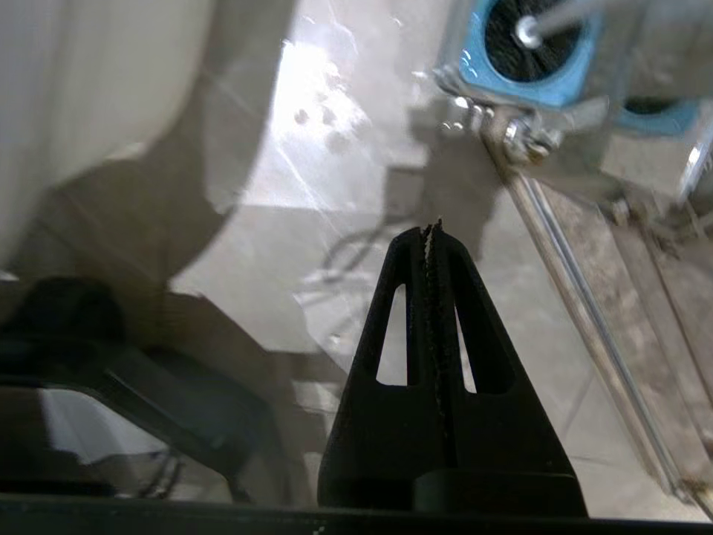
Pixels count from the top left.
### How far from the camera would you say the spot at pixel (612,419) is?
Around 68.2 cm.

### what depth is the spot at pixel (43,474) at
Estimated at 43.3 cm.

### How far from the camera would you say the spot at pixel (185,456) is?
Roughly 43.6 cm from the viewpoint.

### Can you estimate how far the spot at pixel (594,243) is from the spot at pixel (16,414)?
64.8 cm or so.

